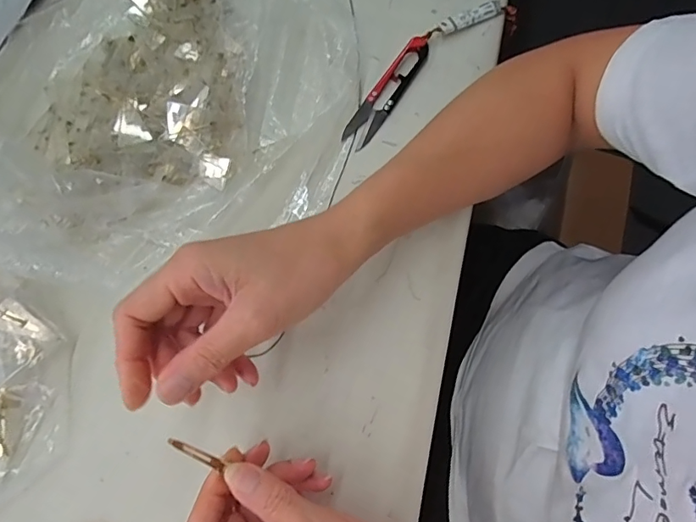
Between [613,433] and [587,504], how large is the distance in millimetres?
45

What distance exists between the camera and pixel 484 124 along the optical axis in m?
0.303

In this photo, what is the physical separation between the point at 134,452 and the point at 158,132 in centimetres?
22.7

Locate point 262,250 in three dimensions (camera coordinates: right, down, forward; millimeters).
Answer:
(-44, -6, 252)

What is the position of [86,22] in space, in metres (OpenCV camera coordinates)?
(-0.218, -0.198, 0.405)

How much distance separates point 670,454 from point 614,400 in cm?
4.5

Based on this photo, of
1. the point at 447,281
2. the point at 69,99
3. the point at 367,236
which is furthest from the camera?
the point at 69,99

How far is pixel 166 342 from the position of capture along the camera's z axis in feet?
0.879

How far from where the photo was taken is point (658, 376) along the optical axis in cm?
25.4

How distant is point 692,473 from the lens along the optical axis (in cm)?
22.6

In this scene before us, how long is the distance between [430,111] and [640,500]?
11.42 inches

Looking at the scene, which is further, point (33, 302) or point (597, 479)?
point (33, 302)

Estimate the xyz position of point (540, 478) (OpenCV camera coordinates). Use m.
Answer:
(0.141, 0.159, 0.350)

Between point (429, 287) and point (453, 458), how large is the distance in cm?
19.5

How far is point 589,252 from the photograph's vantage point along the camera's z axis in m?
0.485

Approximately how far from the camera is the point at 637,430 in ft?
0.870

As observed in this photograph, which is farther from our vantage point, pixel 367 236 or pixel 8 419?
pixel 8 419

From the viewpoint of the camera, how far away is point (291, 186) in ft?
1.195

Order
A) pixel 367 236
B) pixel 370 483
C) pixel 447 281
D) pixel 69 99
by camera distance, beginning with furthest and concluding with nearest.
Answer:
pixel 69 99 > pixel 447 281 > pixel 370 483 > pixel 367 236

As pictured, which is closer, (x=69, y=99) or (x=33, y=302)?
(x=33, y=302)

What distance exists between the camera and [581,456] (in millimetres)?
310

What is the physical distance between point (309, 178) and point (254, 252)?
13.1cm

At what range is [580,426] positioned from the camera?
31.7 cm
